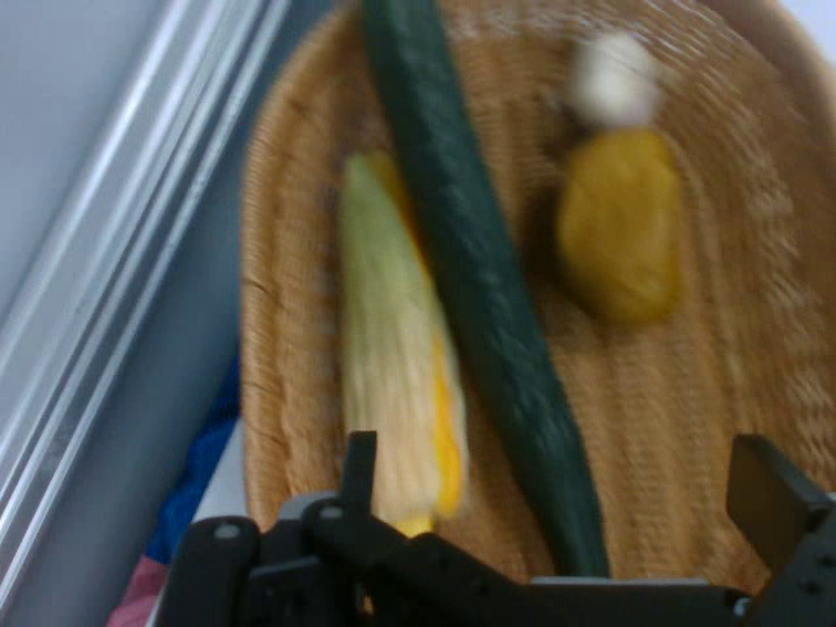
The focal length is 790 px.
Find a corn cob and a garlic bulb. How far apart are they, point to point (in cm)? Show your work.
Corn cob: at (392, 378), depth: about 34.9 cm
Garlic bulb: at (611, 76), depth: about 37.5 cm
Difference across the image: about 17.4 cm
Depth difference = 37.5 - 34.9 = 2.6 cm
Distance = sqrt(difference across the image^2 + depth difference^2) = sqrt(17.4^2 + 2.6^2) = 17.6 cm
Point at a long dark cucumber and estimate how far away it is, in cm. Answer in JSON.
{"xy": [485, 286], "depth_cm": 34.0}
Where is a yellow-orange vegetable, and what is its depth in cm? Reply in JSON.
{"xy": [618, 242], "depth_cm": 35.5}
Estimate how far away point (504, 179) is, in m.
0.412
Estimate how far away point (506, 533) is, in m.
0.374
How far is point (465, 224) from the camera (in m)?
0.341
